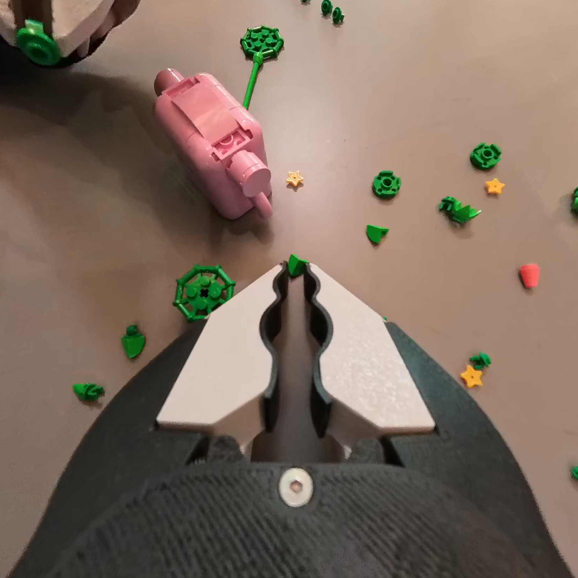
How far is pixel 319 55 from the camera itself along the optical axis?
7.76 inches

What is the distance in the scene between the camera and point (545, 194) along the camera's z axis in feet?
0.526

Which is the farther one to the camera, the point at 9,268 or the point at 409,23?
the point at 409,23

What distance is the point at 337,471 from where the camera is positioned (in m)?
0.051

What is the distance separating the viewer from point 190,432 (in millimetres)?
63

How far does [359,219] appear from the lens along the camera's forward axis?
162mm

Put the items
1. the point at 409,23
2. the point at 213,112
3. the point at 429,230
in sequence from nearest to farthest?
the point at 213,112, the point at 429,230, the point at 409,23

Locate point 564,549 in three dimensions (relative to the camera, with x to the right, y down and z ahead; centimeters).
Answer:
(11.6, 11.0, 11.5)

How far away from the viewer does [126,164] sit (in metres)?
0.180

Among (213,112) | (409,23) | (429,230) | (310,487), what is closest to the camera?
(310,487)

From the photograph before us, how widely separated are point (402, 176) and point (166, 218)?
0.468ft

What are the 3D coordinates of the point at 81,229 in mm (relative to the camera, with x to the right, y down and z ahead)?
(-120, -34, 169)

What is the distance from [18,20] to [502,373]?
209 millimetres

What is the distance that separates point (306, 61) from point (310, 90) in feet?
0.084

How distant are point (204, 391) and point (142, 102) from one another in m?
0.208

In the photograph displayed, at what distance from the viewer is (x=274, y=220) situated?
165mm

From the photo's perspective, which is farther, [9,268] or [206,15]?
[206,15]

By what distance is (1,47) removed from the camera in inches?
8.35

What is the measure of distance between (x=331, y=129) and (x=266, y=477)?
0.190 m

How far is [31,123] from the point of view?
0.629ft

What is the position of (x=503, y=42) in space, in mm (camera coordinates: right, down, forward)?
(149, -170, 192)

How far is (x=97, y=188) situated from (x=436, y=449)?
8.30 inches
